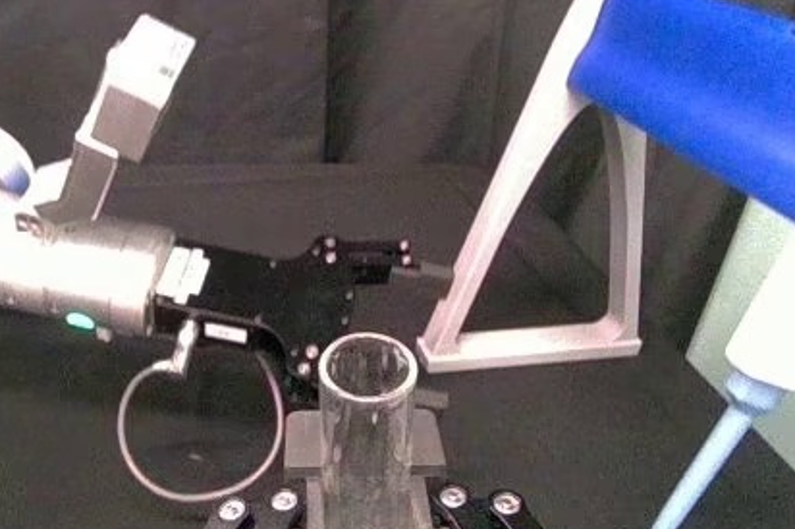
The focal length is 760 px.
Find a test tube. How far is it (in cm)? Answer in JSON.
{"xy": [367, 369], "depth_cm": 13.7}
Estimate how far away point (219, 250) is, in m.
0.397
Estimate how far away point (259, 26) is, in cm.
77.0
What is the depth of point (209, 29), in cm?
76.7
